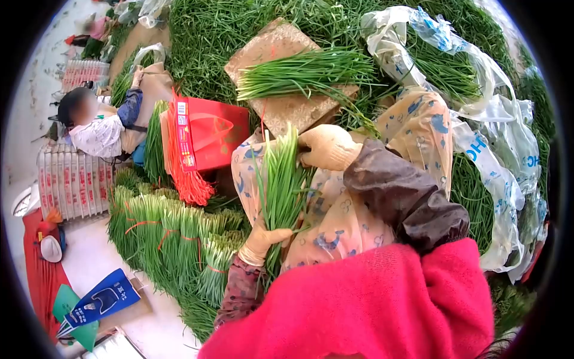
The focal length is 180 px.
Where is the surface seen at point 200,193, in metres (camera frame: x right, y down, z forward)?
(-0.288, 0.043, 0.600)

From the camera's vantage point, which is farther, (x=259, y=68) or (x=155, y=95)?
(x=155, y=95)

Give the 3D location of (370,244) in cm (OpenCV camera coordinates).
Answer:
(14.0, 9.9, 25.4)

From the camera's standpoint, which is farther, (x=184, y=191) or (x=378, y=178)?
(x=184, y=191)

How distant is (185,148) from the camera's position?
56.4cm

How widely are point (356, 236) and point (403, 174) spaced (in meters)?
0.122

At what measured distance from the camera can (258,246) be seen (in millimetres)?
350

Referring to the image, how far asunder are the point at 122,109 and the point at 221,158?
731mm

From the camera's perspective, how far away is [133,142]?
84.9 cm

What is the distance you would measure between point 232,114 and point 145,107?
607 mm

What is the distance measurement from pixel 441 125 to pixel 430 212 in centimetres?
20.4

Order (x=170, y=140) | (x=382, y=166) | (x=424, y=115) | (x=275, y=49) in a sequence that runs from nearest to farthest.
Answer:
(x=382, y=166) → (x=424, y=115) → (x=275, y=49) → (x=170, y=140)

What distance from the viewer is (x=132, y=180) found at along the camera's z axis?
1010 mm

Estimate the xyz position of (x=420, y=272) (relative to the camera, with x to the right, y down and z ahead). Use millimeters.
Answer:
(171, 112, 158)

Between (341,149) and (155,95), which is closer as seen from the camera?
(341,149)

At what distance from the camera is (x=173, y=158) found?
59.6cm

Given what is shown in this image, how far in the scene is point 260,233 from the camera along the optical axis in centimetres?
35.6

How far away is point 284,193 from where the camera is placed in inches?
13.83

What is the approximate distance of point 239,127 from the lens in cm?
81.9

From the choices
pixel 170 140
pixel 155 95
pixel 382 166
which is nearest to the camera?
pixel 382 166

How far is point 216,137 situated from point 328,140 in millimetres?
528

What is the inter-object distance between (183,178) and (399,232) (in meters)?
0.644

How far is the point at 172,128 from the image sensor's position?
0.582 m
